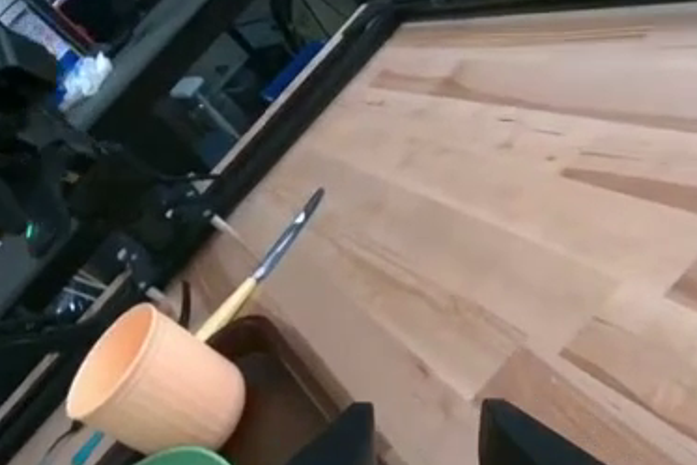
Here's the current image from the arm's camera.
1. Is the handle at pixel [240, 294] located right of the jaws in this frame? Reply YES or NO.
NO
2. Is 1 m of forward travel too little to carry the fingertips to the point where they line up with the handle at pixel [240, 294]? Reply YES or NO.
NO
